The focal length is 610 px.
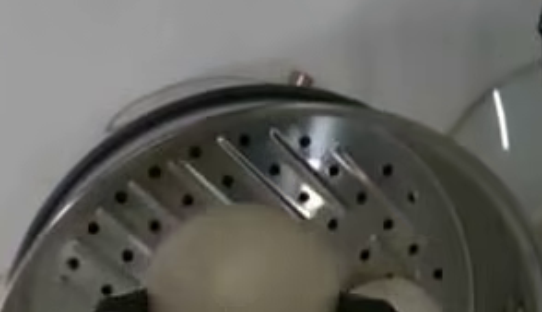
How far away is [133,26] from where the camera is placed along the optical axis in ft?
1.468

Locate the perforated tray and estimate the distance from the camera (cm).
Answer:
(354,200), 36.0 cm

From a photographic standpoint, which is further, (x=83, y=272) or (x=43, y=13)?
(x=43, y=13)

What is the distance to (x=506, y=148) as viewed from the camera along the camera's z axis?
0.550 metres

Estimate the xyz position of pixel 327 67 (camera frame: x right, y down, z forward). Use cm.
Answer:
(4.4, -7.1, 49.4)

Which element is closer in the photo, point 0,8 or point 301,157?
point 301,157

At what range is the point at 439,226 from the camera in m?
0.377

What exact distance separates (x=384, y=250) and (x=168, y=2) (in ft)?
0.784

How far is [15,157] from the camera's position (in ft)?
1.445

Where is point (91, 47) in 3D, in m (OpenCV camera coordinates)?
(-0.135, -0.081, 0.442)

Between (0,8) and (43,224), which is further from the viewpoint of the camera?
(0,8)

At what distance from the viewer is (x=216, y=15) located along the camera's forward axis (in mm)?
463

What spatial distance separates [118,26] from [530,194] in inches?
15.32

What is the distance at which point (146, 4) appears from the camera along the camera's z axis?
44.7 centimetres

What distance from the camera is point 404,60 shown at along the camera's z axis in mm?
511

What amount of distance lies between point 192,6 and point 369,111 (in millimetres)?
231

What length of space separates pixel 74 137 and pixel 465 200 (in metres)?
0.279

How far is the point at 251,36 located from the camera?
0.473 metres
